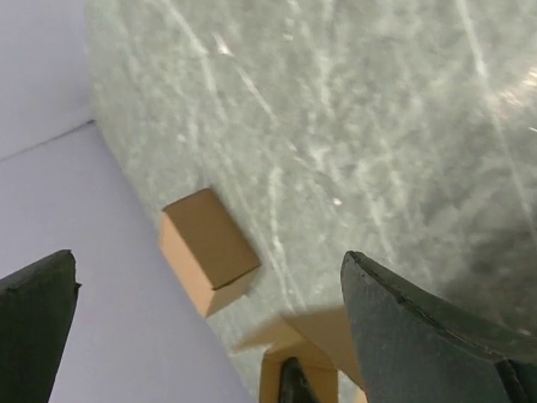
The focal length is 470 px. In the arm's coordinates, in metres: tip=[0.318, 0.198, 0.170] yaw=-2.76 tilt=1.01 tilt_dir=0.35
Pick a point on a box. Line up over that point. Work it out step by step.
Box: pixel (211, 257)
Going straight down, the gripper lands at: (520, 105)
Offset right in the image ≈ -0.183 m
Offset up in the image ≈ -0.289 m
Image right, in the arm's axes = (cos(yaw), sin(yaw)) = (cos(-2.76), sin(-2.76)) = (-0.928, -0.372)
Image up, in the arm's axes = (-sin(yaw), cos(yaw)) = (0.372, -0.928)
Move = offset right × image right + offset up × image up = -0.183 × (-0.928, -0.372) + (-0.289) × (0.372, -0.928) = (0.062, 0.336) m
Target = tip + move = (0.318, 0.198) + (0.062, 0.336) = (0.380, 0.534) m
Length of the move = √(0.062² + 0.336²) = 0.342 m
Lined up already (within 0.02 m)? 0.342 ≥ 0.02, so no
